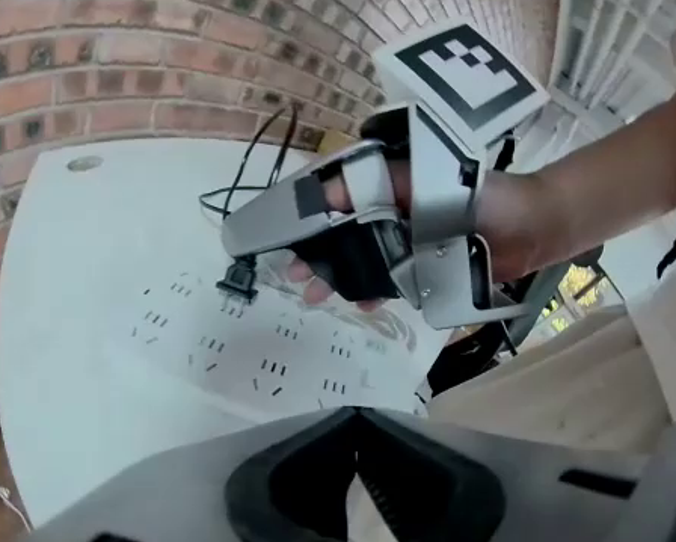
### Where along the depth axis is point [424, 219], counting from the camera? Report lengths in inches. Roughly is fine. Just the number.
4

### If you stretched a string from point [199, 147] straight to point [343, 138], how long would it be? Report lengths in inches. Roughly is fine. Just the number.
16

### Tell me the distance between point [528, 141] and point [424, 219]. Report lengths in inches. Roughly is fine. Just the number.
154

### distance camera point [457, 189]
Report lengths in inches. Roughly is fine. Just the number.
4

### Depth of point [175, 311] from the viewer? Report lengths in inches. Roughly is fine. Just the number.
6

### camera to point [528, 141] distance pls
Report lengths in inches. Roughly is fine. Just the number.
94

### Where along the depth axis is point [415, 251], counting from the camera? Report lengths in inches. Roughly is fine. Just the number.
4

